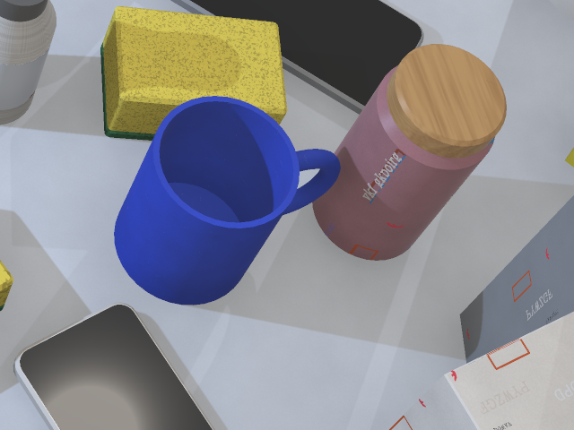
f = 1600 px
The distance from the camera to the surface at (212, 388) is 788 mm.
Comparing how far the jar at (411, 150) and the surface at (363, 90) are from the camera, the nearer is the jar at (411, 150).
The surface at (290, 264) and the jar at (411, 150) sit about 110 mm from each other.
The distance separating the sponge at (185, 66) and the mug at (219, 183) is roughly 63 mm.
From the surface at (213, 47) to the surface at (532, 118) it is 208 mm.
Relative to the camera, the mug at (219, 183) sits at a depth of 827 mm.
